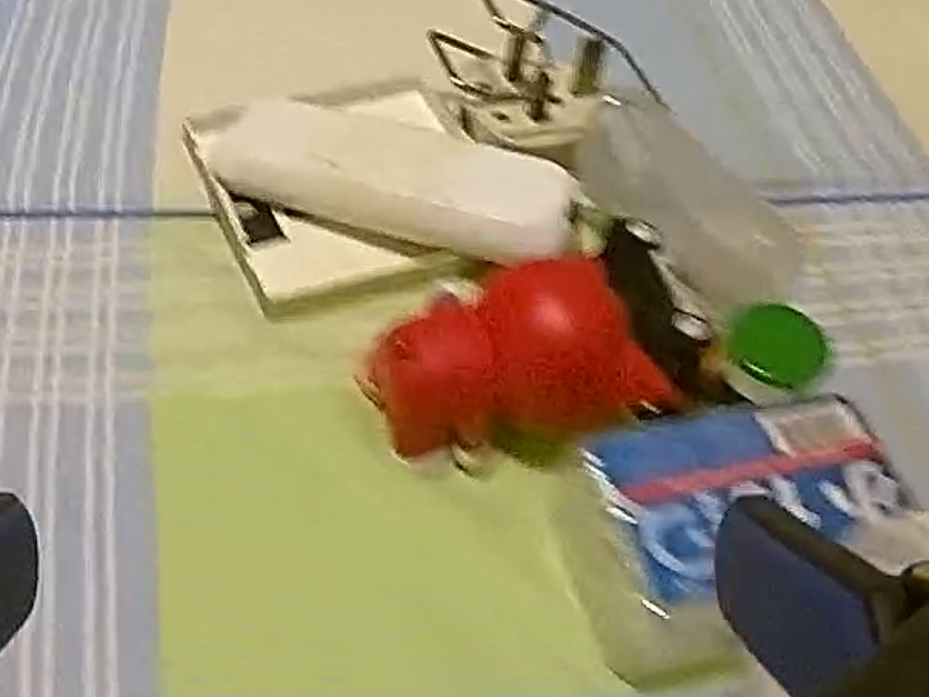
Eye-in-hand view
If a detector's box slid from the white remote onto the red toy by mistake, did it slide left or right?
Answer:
right
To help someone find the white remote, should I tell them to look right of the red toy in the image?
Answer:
no
